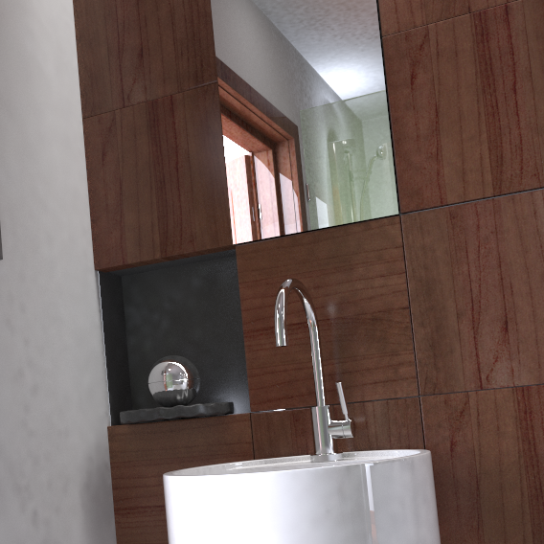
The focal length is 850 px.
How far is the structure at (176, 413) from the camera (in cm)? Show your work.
Edges: (119, 418), (233, 407)
Physical size ≈ 22.2 cm
Apparent size = sqrt((233 - 119)^2 + (418 - 407)^2) = 115 px
Depth = focal length * physical size / apparent size = 850 * 22.2 / 115 = 164.1 cm
